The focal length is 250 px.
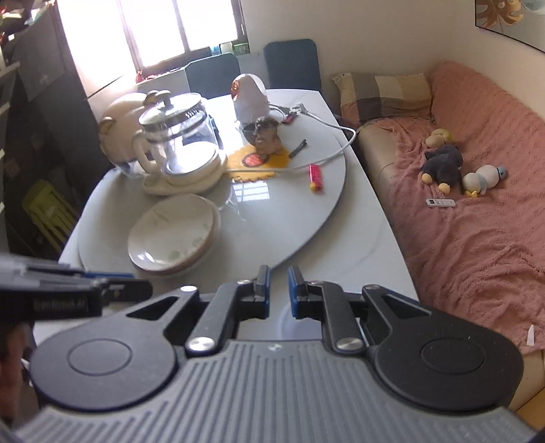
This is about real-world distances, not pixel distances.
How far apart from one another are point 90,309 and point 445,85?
192.8 centimetres

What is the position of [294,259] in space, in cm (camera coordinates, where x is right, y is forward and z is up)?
(3.3, 43.2, -8.6)

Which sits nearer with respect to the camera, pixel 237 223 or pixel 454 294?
pixel 237 223

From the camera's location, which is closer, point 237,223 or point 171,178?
point 237,223

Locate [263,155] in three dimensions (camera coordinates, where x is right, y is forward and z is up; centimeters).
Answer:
(-3.0, 63.0, 14.0)

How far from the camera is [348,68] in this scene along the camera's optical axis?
149.5 cm

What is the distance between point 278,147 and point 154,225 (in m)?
0.35

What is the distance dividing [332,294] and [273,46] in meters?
1.71

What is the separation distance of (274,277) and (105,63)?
1.69m

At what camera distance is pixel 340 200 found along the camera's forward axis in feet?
1.69

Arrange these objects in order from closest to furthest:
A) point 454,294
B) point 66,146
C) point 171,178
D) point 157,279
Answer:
point 157,279 < point 171,178 < point 454,294 < point 66,146

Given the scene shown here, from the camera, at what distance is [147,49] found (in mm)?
1442

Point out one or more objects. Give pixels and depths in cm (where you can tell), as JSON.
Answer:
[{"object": "table", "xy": [371, 239], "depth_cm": 43.7}, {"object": "clear glass kettle", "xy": [177, 136]}]

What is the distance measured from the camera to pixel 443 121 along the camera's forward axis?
1.30 meters

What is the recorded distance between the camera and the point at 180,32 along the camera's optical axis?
4.510 feet

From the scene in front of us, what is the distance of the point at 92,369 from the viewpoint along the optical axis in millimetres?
37

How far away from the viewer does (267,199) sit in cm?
52.2

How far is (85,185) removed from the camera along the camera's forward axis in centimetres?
153.0
